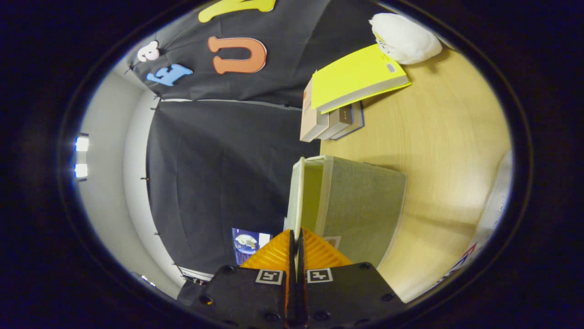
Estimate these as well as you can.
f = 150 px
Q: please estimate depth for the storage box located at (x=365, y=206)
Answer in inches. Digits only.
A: 7.2
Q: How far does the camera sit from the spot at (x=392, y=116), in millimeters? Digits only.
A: 261
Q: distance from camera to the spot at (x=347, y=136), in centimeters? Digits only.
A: 44.3
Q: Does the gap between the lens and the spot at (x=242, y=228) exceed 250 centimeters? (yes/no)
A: no
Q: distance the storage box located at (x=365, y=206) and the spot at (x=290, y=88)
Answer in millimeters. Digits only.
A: 747
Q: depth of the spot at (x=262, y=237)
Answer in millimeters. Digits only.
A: 921
